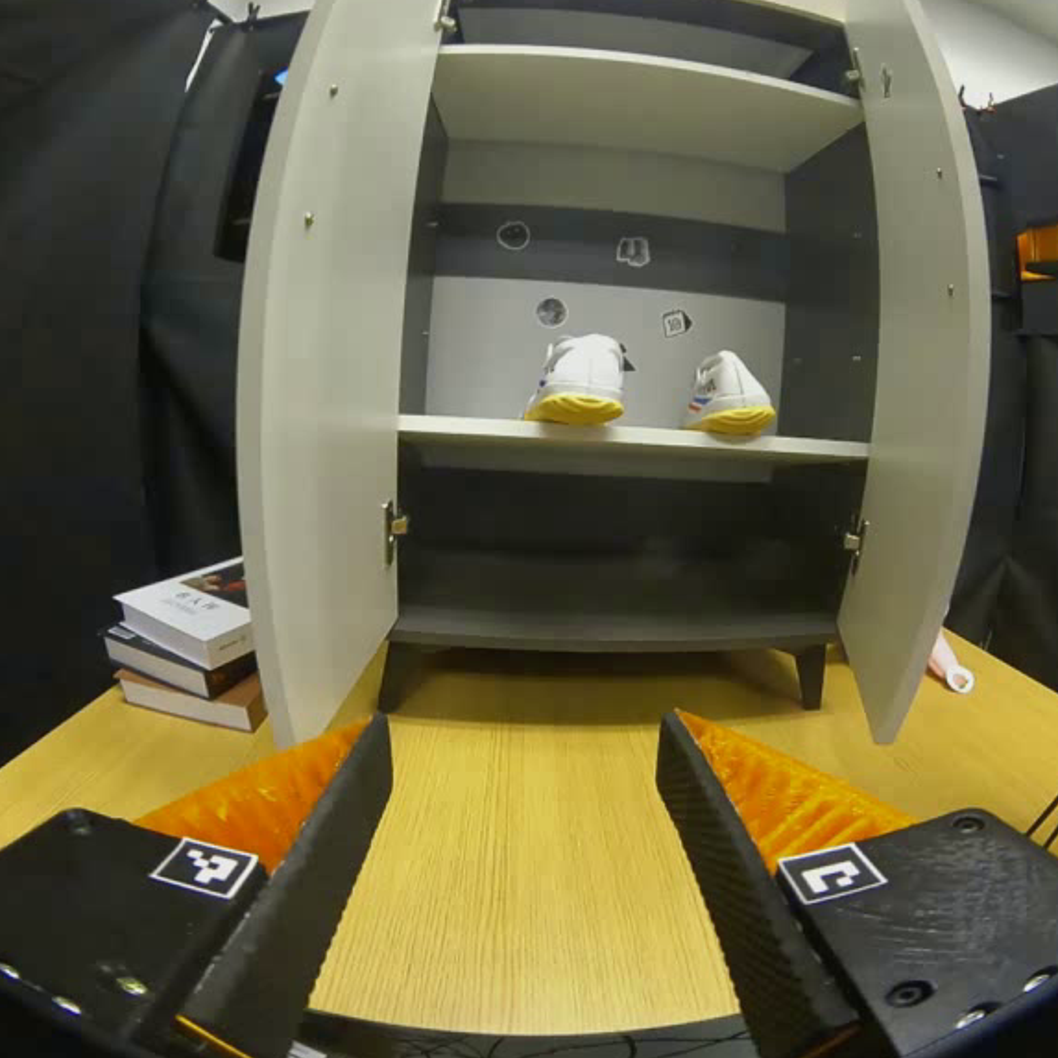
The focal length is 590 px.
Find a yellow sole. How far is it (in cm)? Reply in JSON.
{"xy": [565, 408], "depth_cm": 44.2}
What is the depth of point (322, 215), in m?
0.28
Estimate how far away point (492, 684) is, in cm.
60.2
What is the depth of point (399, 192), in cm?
41.1
